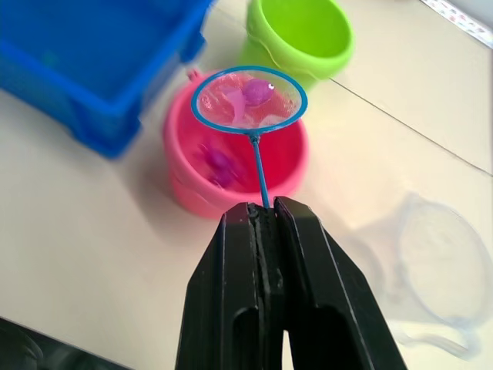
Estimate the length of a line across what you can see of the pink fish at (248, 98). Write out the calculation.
Physical size ≈ 2.9 cm
Opposite edges: (232, 105), (273, 90)
Size in pixels = √((273 - 232)² + (105 - 90)²) = 44 px
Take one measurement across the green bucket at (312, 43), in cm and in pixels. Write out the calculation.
Physical size ≈ 10.2 cm
Opposite edges: (248, 33), (352, 50)
Size in pixels = √((352 - 248)² + (50 - 33)²) = 105 px
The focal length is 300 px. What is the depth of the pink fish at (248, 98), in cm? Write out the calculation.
Distance from the camera = focal length · physical size / size in pixels = 300 · 2.9 / 44 = 19.8 cm
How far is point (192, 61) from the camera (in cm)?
32.7
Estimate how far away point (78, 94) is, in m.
0.202
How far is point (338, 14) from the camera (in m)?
0.309
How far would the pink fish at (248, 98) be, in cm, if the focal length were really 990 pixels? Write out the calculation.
Distance from the camera = focal length · physical size / size in pixels = 990 · 2.9 / 44 = 65.2 cm
